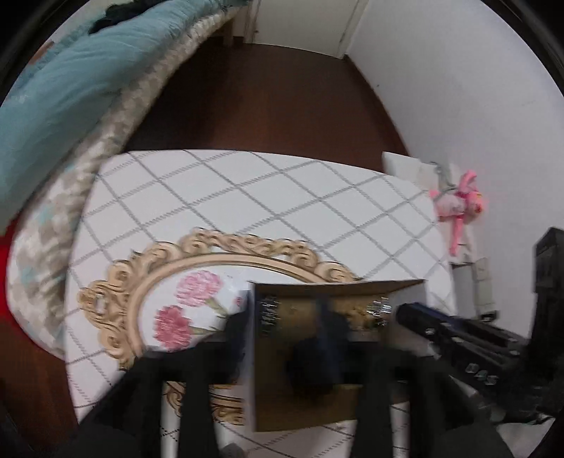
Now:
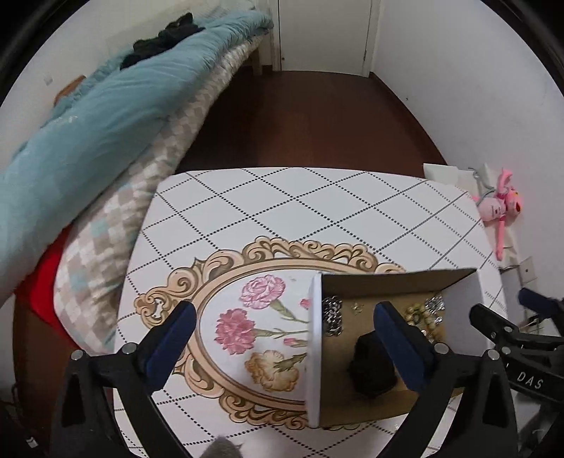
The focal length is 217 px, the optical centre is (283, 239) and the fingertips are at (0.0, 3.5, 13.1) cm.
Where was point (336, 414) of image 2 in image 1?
[274, 418]
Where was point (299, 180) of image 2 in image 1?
[243, 167]
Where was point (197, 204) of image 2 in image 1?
[137, 189]
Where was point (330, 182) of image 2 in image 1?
[277, 170]
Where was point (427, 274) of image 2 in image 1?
[370, 284]
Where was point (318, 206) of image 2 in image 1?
[261, 197]
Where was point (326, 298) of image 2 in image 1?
[262, 300]
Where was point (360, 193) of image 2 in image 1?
[309, 184]
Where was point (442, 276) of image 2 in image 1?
[388, 284]
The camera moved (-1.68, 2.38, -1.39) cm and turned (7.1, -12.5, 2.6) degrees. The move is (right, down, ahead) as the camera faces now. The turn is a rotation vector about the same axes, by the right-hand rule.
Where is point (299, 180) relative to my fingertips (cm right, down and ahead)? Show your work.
Match in image 1: (243, 167)
Lens distortion: too large to triangulate
Depth by eye ≈ 30.1 cm
Right of the camera ≈ 2.2 cm
Down from the camera ≈ -8.4 cm
From the fingertips = (right, down, depth) - fingertips = (2.2, -8.4, 30.1) - (0.0, 3.5, 13.1) = (2.2, -11.9, 17.0) cm
Between the fingers? no
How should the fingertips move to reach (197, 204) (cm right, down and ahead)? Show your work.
Match in image 1: (137, 189)
Lens distortion: too large to triangulate
Depth by eye ≈ 28.6 cm
Right of the camera ≈ -12.1 cm
Down from the camera ≈ -5.0 cm
From the fingertips = (right, down, depth) - fingertips = (-12.1, -5.0, 28.6) - (0.0, 3.5, 13.1) = (-12.1, -8.5, 15.5) cm
Between the fingers? no
